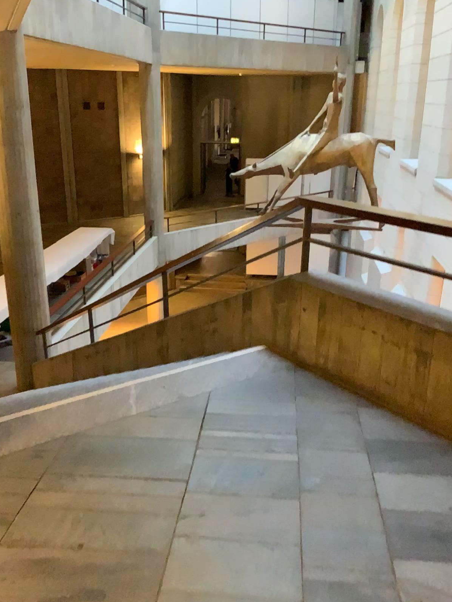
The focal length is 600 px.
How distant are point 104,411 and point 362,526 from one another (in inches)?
54.7

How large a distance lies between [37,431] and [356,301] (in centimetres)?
174

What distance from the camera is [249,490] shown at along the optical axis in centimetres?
238

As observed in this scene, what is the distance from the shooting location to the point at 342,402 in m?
3.10

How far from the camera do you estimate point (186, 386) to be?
3.25 m

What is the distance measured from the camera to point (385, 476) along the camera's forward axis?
247cm

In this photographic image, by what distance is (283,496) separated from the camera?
7.70ft

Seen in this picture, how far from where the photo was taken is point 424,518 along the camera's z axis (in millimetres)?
2215

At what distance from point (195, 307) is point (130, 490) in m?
2.42

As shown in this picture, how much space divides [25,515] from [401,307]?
1.95 metres

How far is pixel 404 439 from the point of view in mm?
2756

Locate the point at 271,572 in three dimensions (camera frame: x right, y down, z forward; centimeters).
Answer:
(15, 89, 197)

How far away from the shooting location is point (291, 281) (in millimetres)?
3613

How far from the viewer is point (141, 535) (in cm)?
213

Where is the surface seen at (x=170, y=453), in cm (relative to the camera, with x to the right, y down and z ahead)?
(-24, 67, 263)

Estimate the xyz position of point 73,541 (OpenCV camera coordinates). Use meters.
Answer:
(-0.53, 0.84, 2.11)

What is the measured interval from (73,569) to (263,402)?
4.44 ft
